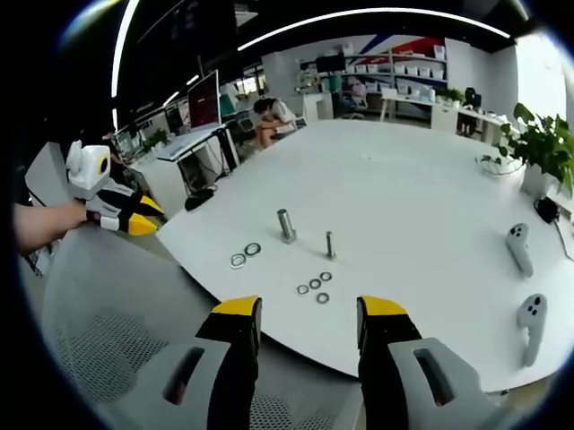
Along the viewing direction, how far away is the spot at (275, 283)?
Roughly 300mm
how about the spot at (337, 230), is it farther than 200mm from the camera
Yes
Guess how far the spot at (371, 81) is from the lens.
Roughly 4052mm
